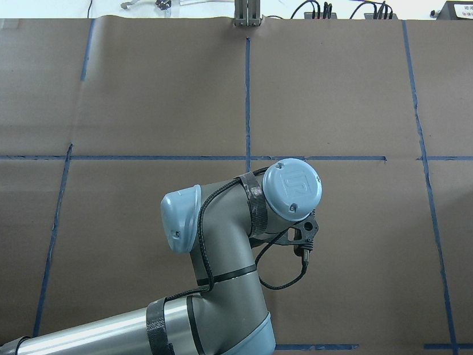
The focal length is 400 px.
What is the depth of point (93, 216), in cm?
84.9
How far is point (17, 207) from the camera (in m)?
0.852
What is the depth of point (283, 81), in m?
0.979
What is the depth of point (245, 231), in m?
0.488
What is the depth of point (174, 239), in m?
0.464
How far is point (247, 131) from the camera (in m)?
0.927
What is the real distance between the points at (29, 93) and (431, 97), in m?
0.960
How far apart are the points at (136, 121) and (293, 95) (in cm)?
37.5
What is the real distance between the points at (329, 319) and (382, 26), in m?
0.752
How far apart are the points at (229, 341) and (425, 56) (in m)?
0.880
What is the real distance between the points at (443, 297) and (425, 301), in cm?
3.7
